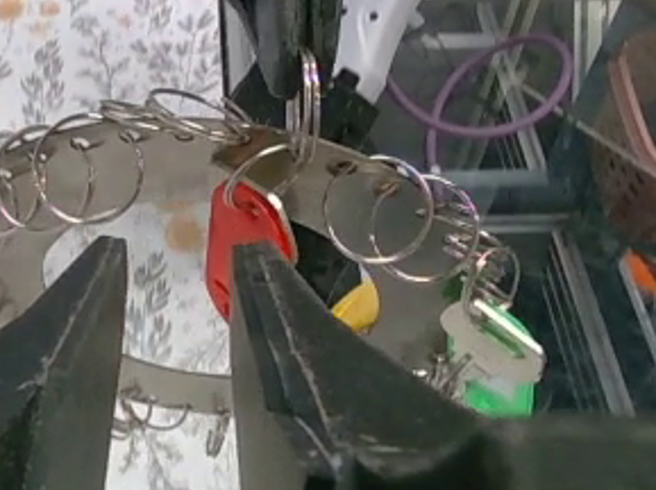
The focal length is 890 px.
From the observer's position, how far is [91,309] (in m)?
0.107

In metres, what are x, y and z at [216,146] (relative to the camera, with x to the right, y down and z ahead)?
(-0.022, -0.020, 0.176)

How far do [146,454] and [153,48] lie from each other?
351mm

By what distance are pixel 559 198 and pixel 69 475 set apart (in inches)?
24.59

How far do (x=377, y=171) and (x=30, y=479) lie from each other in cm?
12.3

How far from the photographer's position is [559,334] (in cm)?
61.4

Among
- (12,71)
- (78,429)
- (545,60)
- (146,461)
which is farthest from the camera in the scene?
(545,60)

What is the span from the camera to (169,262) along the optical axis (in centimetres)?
61.2

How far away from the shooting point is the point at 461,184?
2.226 ft

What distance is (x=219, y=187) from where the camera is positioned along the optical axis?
7.03 inches

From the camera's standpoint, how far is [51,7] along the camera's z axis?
742mm

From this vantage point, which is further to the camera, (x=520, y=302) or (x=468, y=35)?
(x=468, y=35)

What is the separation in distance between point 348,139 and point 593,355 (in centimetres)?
22.0

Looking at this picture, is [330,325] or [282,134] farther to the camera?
[282,134]

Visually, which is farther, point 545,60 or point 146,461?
point 545,60

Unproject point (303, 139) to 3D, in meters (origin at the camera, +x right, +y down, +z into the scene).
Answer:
(-0.005, -0.021, 0.175)

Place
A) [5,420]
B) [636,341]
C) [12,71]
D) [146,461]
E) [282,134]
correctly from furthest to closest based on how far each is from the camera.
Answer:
[12,71]
[636,341]
[146,461]
[282,134]
[5,420]

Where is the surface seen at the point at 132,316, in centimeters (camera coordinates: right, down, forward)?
(-13.0, 4.7, 58.4)

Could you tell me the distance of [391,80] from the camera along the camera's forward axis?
73.4cm

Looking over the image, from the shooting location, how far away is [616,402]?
591 millimetres

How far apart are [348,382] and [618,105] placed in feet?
2.315

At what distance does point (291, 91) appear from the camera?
168mm

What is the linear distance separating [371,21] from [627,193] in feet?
0.918
